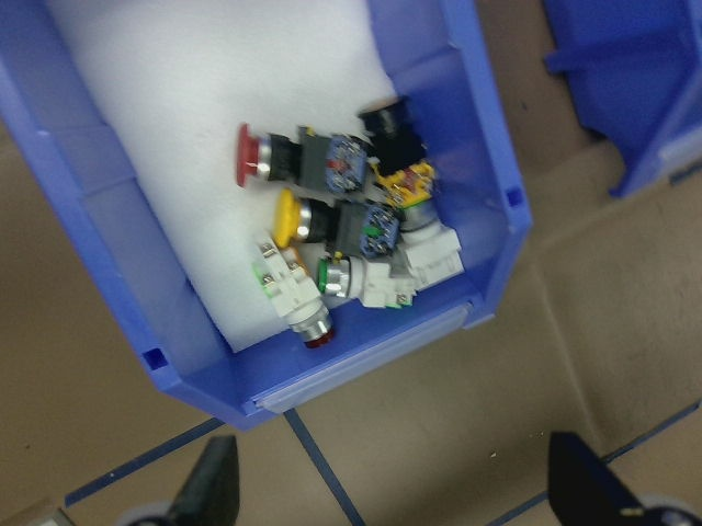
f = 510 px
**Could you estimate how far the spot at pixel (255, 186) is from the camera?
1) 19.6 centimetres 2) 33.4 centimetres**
2

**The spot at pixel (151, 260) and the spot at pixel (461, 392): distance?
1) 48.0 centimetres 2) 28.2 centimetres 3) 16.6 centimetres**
2

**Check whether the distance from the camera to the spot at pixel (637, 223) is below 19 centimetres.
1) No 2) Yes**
1

